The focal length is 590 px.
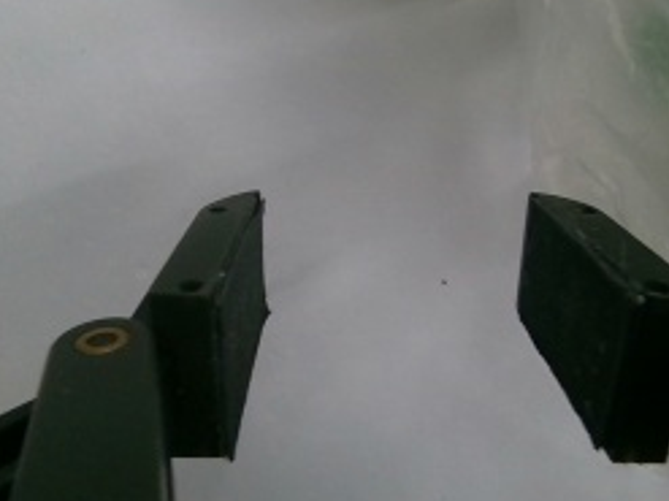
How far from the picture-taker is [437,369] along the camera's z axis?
155mm

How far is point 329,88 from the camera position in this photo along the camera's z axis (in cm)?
17.2

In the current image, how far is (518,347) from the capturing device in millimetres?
165

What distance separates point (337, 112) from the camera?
0.558 feet

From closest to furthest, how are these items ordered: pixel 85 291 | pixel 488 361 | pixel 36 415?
pixel 36 415
pixel 85 291
pixel 488 361

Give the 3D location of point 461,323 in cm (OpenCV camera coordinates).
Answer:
(3.5, 2.0, 16.1)

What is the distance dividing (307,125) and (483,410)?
9.1 centimetres

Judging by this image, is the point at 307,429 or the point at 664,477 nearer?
the point at 307,429

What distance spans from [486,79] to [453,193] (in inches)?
1.86

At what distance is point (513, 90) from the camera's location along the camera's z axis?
0.647 feet

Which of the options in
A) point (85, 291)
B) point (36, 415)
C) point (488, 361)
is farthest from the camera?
point (488, 361)

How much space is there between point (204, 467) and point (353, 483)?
0.035 m

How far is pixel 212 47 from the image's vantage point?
163 millimetres

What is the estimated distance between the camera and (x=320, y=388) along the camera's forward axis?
143 millimetres

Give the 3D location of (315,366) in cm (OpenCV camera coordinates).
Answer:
(-0.5, 2.8, 14.4)

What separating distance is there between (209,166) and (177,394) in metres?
0.085

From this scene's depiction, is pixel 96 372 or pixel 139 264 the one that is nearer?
pixel 96 372

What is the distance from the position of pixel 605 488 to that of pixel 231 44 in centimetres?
16.0

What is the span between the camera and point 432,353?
6.13 inches

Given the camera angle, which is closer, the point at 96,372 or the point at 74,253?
the point at 96,372

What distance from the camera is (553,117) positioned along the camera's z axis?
0.646 feet

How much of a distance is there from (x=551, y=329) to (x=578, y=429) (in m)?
0.083

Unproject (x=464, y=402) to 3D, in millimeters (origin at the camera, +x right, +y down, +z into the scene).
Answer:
(34, 39, 154)
